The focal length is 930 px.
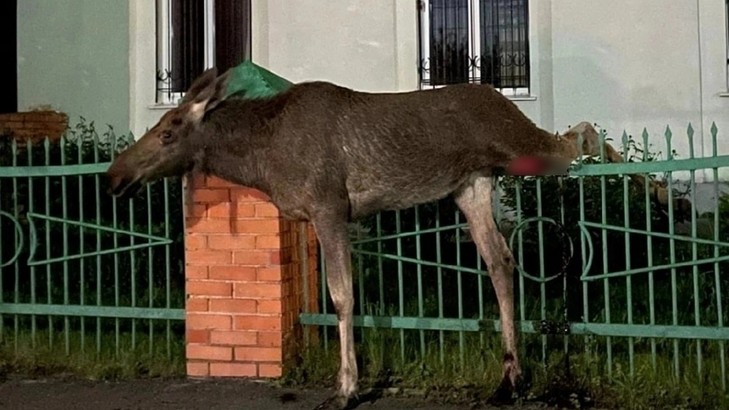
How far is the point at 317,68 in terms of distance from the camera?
11.4 meters

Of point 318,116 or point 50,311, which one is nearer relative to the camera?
point 318,116

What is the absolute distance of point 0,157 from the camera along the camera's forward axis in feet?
26.4

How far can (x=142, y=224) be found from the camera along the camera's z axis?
777cm

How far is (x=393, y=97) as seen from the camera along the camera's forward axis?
5227 millimetres

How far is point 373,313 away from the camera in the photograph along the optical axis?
654cm

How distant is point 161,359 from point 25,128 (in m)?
6.34

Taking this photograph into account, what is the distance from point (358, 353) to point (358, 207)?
1.17m

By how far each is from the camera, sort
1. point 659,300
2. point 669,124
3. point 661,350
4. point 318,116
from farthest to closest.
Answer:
point 669,124
point 659,300
point 661,350
point 318,116

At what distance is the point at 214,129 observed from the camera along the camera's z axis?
5172mm

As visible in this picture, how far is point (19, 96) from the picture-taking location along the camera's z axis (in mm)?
12203

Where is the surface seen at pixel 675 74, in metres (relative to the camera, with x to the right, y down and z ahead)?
(3.53, -1.48, 10.55)

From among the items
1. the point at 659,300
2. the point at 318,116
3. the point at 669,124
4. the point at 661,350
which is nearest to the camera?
the point at 318,116

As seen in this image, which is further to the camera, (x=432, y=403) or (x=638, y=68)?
(x=638, y=68)

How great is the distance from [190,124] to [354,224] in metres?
1.74

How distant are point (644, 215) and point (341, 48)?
5497mm

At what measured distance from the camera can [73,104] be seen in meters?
12.1

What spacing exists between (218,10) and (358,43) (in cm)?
210

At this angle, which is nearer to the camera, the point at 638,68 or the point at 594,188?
the point at 594,188

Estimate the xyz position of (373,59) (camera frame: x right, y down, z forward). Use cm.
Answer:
(11, -177, 1127)

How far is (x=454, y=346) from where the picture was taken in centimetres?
596

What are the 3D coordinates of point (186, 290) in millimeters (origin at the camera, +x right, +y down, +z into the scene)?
(-1130, 545, 5887)

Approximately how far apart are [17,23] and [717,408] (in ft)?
33.7
